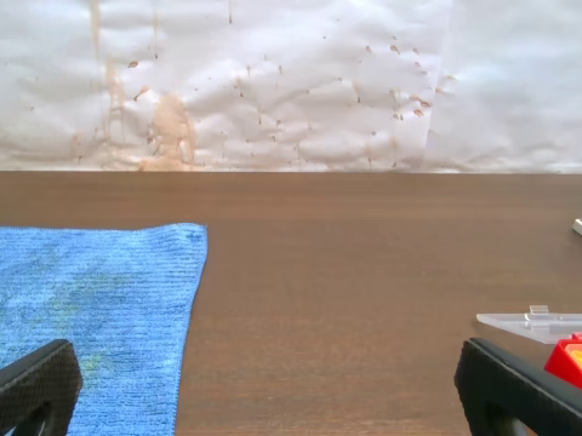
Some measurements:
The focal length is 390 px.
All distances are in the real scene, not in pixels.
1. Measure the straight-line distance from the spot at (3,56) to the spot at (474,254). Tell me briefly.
Best guess: 0.66 meters.
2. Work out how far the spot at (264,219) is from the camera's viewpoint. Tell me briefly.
Approximately 0.49 meters.
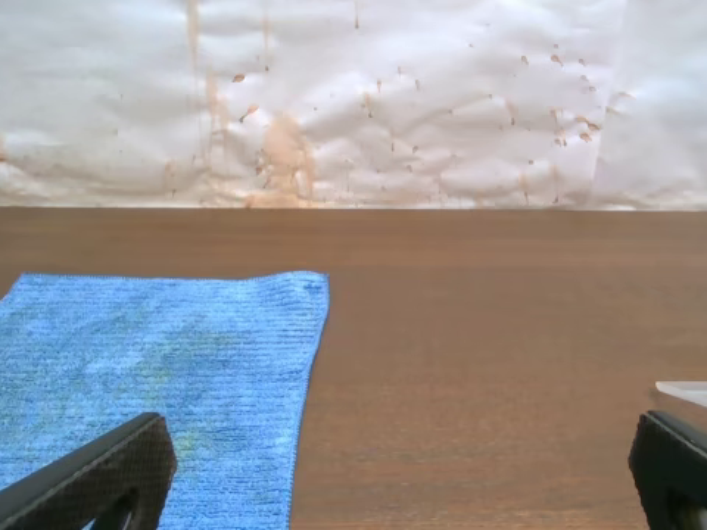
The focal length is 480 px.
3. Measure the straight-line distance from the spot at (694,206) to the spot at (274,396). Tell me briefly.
Best guess: 0.59 meters.
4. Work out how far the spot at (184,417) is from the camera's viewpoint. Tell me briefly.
Approximately 0.32 meters.
